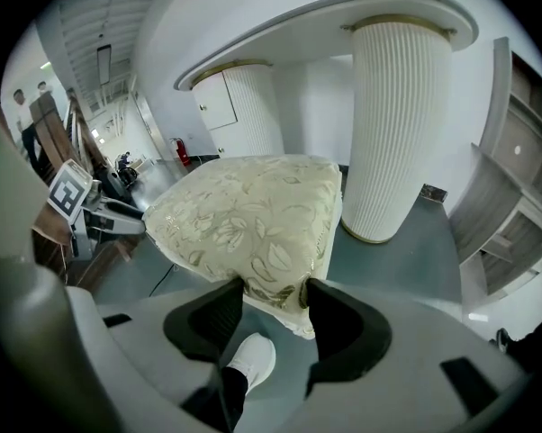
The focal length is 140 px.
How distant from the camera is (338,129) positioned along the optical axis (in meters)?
0.59

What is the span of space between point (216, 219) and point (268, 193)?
0.206ft

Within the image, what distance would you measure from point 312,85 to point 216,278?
0.85m

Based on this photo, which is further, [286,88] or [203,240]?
[286,88]

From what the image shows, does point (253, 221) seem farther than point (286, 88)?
No

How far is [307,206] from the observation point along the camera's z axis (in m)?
0.13

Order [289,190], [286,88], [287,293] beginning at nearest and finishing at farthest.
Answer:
1. [287,293]
2. [289,190]
3. [286,88]

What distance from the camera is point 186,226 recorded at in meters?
0.15

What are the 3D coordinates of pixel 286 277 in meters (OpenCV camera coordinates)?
(0.013, 0.050, 0.105)

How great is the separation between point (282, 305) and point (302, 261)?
0.138ft

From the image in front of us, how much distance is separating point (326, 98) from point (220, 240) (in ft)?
2.62

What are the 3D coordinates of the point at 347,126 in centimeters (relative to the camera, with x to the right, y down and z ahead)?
(39.2, -46.3, 56.1)

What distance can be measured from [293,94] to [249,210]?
80.3 centimetres

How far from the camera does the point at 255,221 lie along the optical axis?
0.13 meters

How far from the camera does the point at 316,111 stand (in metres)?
0.59

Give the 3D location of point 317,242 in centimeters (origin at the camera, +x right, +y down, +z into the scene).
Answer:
(4.1, 2.4, 11.7)

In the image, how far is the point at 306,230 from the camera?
12.0 centimetres

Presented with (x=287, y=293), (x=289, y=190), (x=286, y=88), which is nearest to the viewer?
(x=287, y=293)

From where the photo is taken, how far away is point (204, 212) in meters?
0.15

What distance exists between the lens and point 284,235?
4.67 inches

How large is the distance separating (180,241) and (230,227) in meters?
0.07

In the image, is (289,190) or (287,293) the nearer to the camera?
(287,293)

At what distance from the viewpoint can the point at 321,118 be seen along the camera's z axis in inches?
23.67
